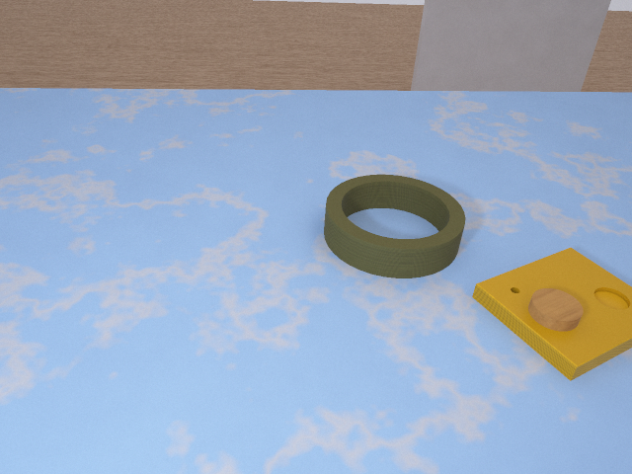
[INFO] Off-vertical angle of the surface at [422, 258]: 0°
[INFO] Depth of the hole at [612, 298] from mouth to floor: 3 millimetres
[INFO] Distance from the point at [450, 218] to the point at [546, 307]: 92 millimetres
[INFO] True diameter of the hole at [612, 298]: 21 millimetres
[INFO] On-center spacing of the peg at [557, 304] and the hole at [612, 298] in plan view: 46 millimetres
